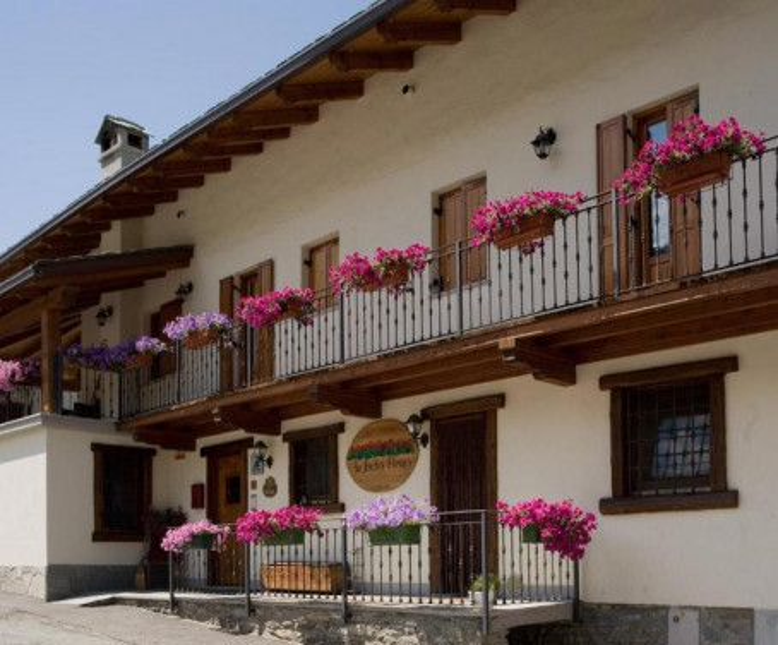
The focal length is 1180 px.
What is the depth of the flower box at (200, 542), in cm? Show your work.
Edge pixels: (189, 540), (214, 542)
Real size ≈ 33.7 cm
Size in pixels = √((214 − 189)² + (542 − 540)²) = 25 px
Distance = focal length × real size ÷ size in pixels = 1180 × 33.7 ÷ 25 = 1590.6 cm
